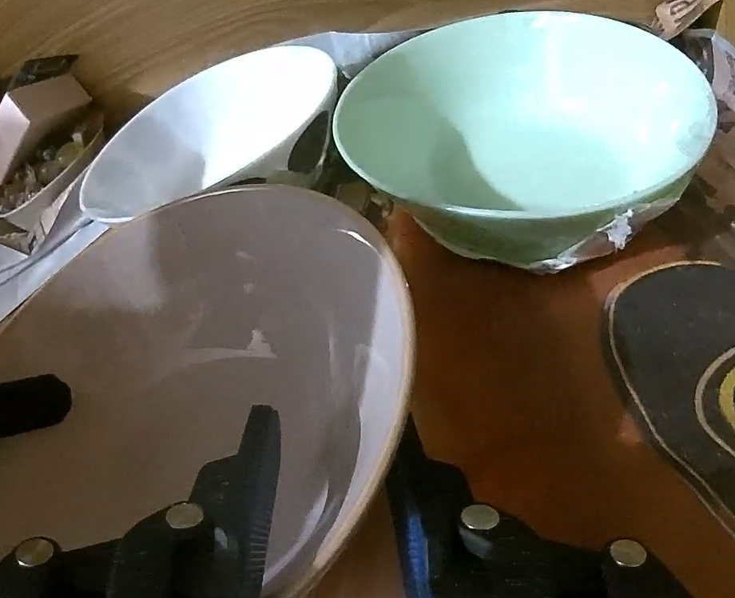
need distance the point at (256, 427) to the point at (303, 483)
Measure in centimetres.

Roughly 3.8 centimetres

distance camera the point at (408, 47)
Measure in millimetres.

Roughly 204 millimetres

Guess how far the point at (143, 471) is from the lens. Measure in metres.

Roughly 0.149 metres

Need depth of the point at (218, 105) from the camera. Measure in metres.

Roughly 0.271 metres

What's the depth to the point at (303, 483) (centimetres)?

Roughly 13.2 centimetres

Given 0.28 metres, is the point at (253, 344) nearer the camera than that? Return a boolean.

True

